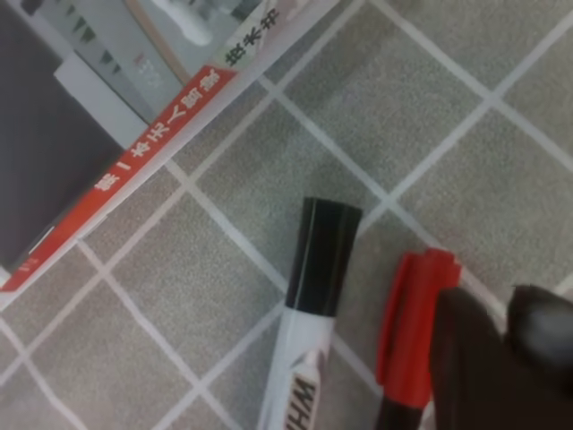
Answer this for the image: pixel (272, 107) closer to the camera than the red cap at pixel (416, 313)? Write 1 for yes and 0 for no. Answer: 0
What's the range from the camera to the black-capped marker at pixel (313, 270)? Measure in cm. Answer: 14.5cm
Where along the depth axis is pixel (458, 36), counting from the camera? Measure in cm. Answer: 15.1cm
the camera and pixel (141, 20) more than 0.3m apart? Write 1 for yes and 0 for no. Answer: 0
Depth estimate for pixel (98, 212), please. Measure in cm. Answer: 17.1cm
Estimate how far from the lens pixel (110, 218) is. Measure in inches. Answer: 6.8in
